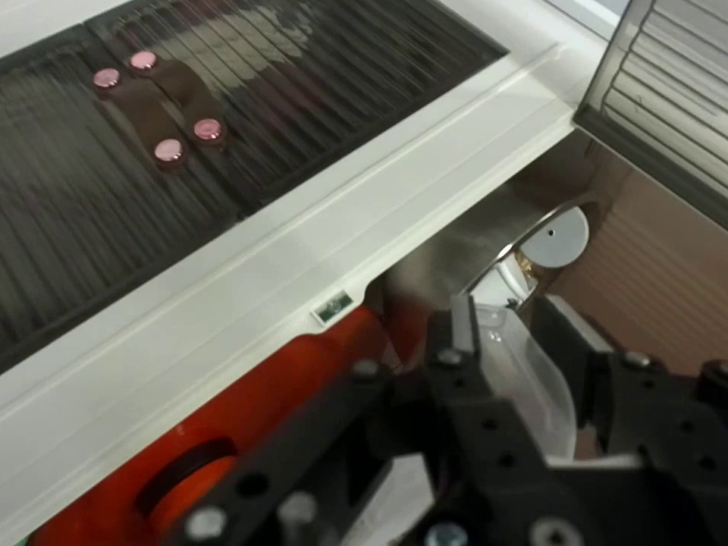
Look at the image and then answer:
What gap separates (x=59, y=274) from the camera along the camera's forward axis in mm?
293

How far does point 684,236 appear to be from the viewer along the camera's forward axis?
38.6 cm

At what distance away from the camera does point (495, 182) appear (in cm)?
32.9

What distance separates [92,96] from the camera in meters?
0.359

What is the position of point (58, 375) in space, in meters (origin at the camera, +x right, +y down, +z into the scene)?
(-0.139, 0.047, 0.264)

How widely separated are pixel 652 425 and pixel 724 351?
38.5 centimetres

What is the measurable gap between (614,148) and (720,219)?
7.3 centimetres

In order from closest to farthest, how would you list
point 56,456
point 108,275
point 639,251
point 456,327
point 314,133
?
point 456,327, point 56,456, point 108,275, point 314,133, point 639,251

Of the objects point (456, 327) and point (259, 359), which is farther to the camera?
point (259, 359)

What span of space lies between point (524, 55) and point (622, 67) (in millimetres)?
82

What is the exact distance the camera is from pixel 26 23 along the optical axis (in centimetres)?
38.8

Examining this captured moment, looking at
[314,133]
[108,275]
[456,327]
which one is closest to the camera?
[456,327]

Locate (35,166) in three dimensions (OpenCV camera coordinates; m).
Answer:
(-0.186, -0.061, 0.332)

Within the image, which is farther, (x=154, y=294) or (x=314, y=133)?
(x=314, y=133)

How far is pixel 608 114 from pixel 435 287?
150 mm

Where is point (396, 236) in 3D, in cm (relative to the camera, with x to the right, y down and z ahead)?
(1.8, -2.0, 30.2)

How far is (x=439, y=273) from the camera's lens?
351 mm

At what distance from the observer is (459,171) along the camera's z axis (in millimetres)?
322

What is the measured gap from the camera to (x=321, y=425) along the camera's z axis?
10.4 centimetres

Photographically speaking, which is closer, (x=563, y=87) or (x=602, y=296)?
(x=563, y=87)

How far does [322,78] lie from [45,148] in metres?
0.169

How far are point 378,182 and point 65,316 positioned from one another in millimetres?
172

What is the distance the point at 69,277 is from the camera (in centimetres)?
29.2
